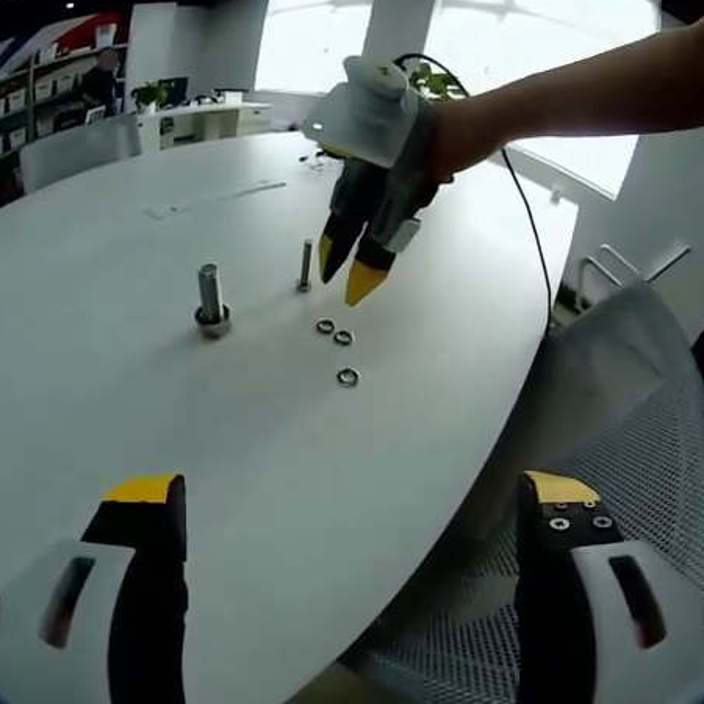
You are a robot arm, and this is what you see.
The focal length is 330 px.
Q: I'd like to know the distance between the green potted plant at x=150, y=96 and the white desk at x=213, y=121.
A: About 0.749 metres.
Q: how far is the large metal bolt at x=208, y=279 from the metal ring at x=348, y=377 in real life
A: About 0.145 metres.
